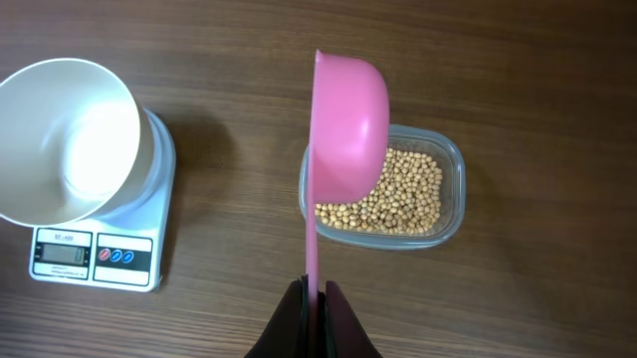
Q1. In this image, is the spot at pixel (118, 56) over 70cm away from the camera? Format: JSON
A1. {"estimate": false}

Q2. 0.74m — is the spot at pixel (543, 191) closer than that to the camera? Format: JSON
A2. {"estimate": true}

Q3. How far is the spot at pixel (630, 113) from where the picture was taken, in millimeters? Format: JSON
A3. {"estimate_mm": 392}

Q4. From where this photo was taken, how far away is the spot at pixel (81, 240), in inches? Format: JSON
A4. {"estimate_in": 14.5}

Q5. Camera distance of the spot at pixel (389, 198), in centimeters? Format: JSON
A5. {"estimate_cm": 34.2}

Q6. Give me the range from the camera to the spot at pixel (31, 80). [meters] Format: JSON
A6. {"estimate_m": 0.324}

